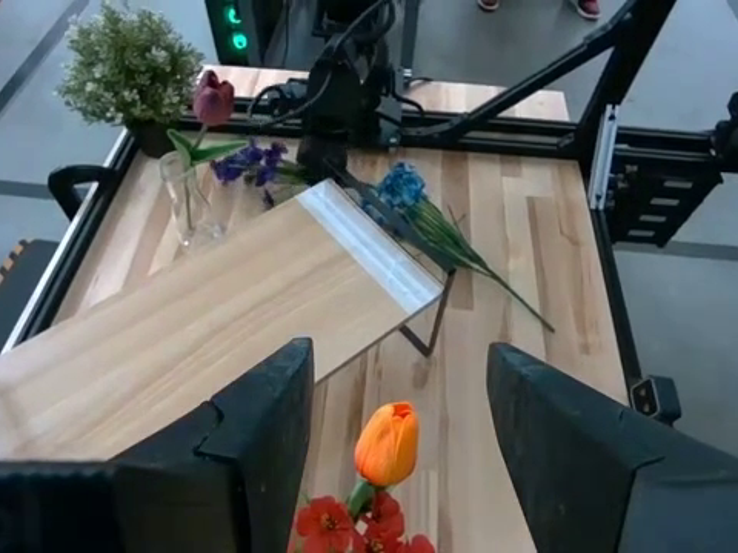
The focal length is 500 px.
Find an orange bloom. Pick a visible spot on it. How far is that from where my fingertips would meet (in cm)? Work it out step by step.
Where the fingertips would meet: at (409, 367), depth ≈ 11.0 cm
Orange bloom: at (385, 455), depth ≈ 28.8 cm
Forward = object depth - fingertip depth = 28.8 - 11.0 = 17.8 cm
Right of the fingertips ≈ 0.3 cm
Down from the fingertips ≈ 8.2 cm
Distance = √(forward² + right² + down²) = √(17.8² + 0.3² + 8.2²) = 19.6 cm
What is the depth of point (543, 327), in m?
0.642
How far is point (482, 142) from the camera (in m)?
0.814
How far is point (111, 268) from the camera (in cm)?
67.9
